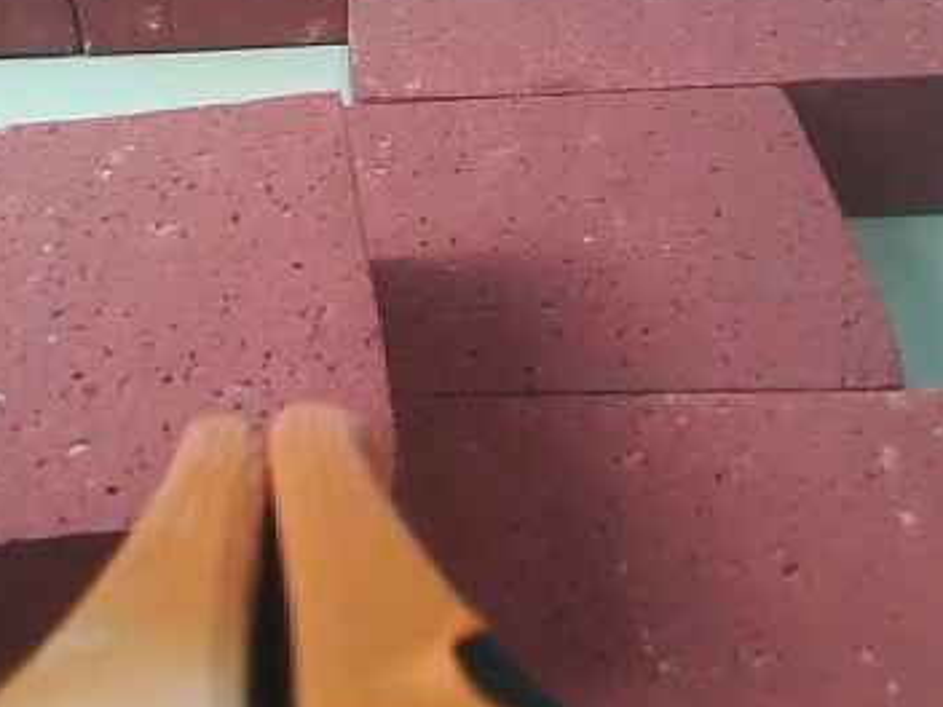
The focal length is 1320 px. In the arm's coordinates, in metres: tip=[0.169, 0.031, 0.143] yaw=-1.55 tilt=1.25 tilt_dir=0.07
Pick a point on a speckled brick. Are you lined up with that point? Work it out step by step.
Speckled brick: pixel (853, 606)
Going straight down, the gripper lands: below the image
Offset right in the image ≈ 0.089 m
Offset up in the image ≈ 0.064 m
Image right, in the arm's axes = (cos(yaw), sin(yaw)) = (cos(-1.55), sin(-1.55)) = (0.021, -1.000)
Image up, in the arm's axes = (-sin(yaw), cos(yaw)) = (1.000, 0.021)
Move = offset right × image right + offset up × image up = 0.089 × (0.021, -1.000) + 0.064 × (1.000, 0.021) = (0.066, -0.088) m
Target = tip + move = (0.169, 0.031) + (0.066, -0.088) = (0.235, -0.057) m
Length of the move = √(0.066² + (-0.088)²) = 0.110 m
Lined up (within 0.02 m)? 0.110 ≥ 0.02, so no
